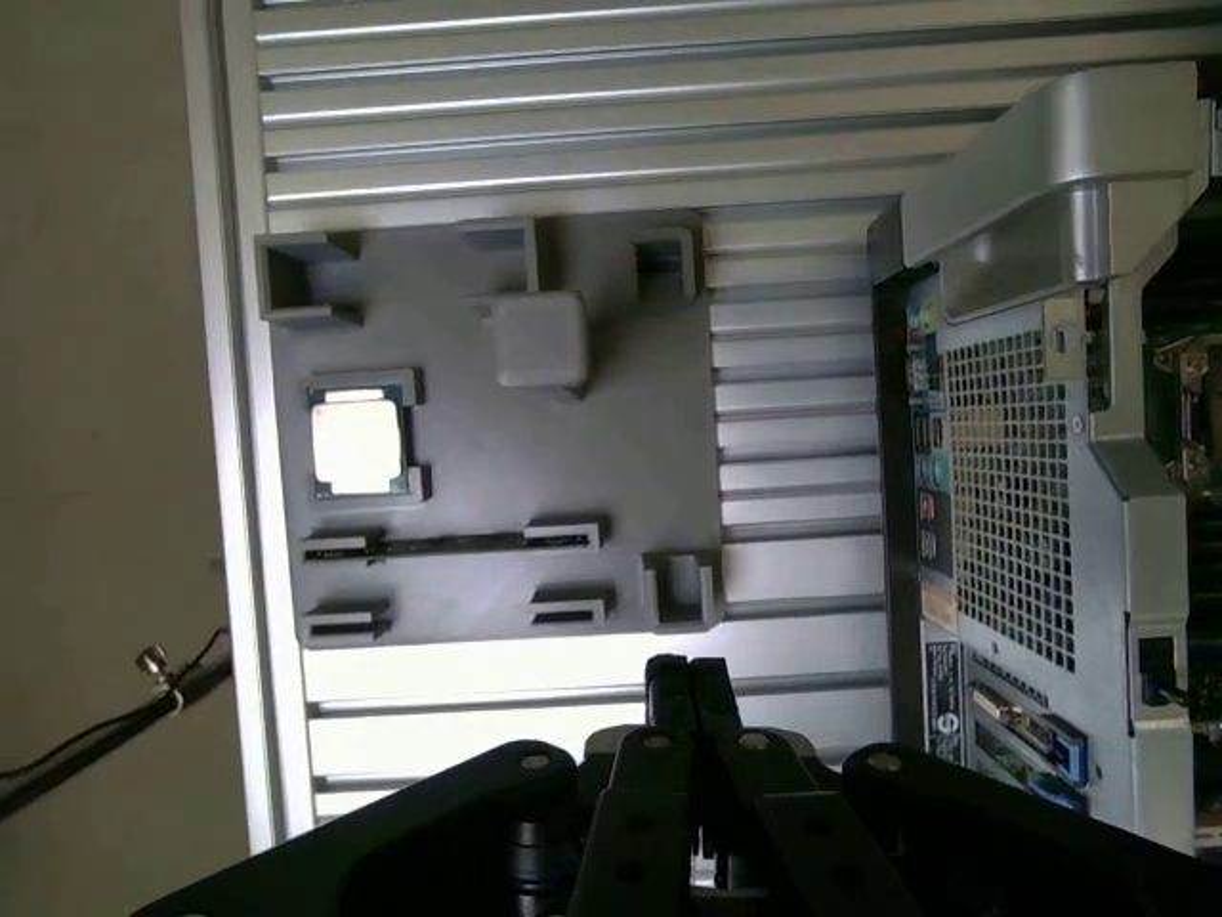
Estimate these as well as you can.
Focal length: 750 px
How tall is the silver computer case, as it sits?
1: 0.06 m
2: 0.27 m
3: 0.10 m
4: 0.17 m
4

